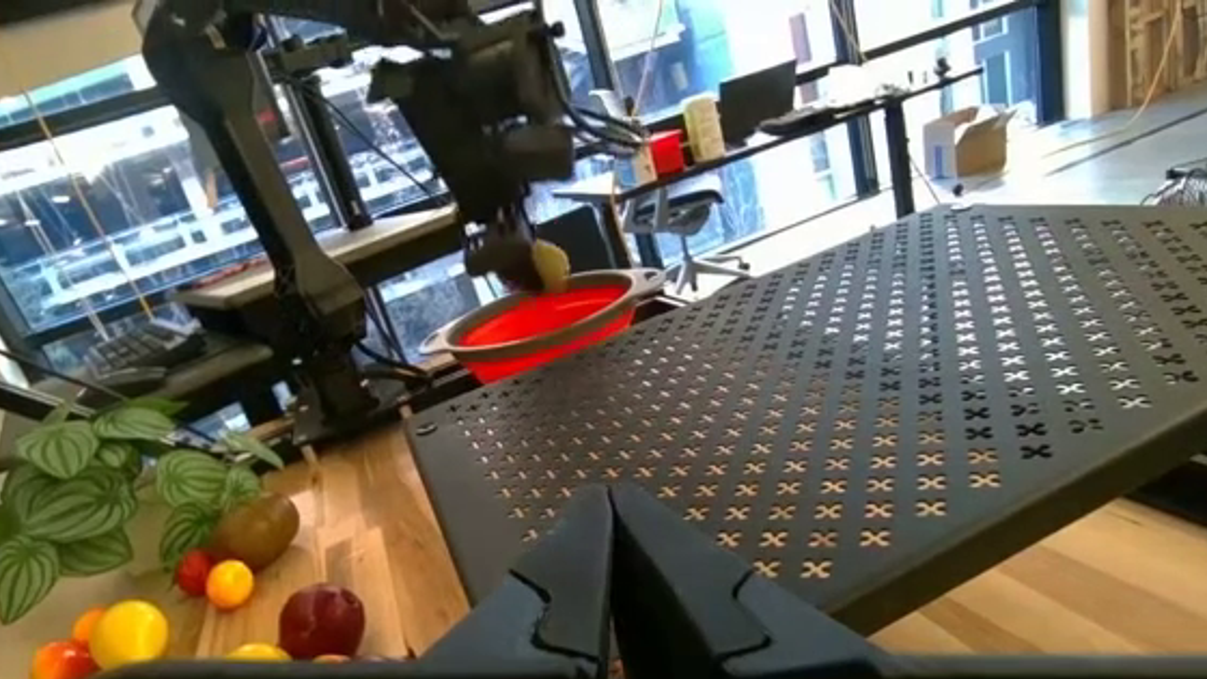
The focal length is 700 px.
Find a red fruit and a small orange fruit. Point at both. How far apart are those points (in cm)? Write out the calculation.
Red fruit: at (324, 611), depth ≈ 40.2 cm
Small orange fruit: at (231, 578), depth ≈ 50.5 cm
Offset across the image ≈ 10.2 cm
Depth offset = 50.5 − 40.2 = 10.3 cm
Total distance = √(offset across the image² + depth offset²) = √(10.2² + 10.3²) = 14.5 cm
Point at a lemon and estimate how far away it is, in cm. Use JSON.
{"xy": [132, 626], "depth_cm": 45.8}
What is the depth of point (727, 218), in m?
3.819
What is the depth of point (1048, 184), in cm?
375.3
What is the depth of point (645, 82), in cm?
368.8
